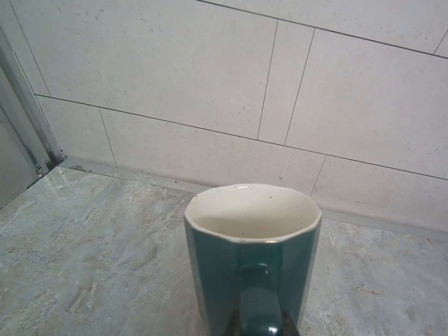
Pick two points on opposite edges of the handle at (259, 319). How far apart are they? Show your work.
True span ≈ 1.5 cm
Edge pixels: (240, 320), (281, 319)
Span in pixels = √((281 - 240)² + (320 - 319)²) = 41 px
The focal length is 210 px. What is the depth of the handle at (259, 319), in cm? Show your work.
Distance = focal length × true span / span in pixels = 210 × 1.5 / 41 = 7.7 cm
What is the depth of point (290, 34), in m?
0.216
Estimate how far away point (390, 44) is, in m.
0.214
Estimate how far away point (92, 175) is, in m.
0.291
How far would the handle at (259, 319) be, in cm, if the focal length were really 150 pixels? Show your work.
Distance = focal length × true span / span in pixels = 150 × 1.5 / 41 = 5.5 cm
